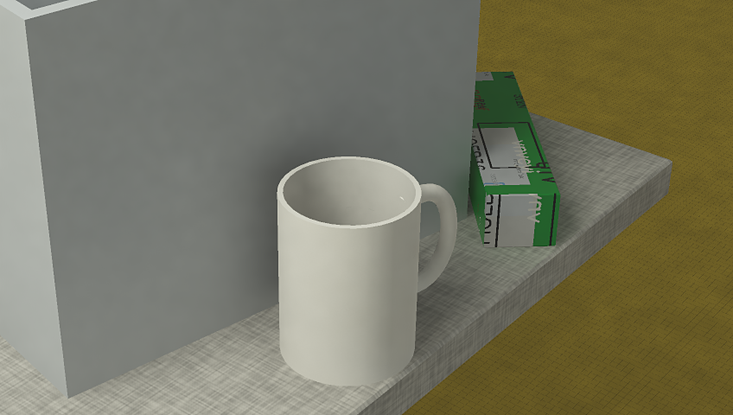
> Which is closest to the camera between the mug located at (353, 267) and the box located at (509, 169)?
The mug.
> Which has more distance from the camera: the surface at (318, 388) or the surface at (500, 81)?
The surface at (500, 81).
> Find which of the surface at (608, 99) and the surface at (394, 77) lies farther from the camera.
The surface at (608, 99).
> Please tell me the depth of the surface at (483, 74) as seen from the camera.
102.6cm.
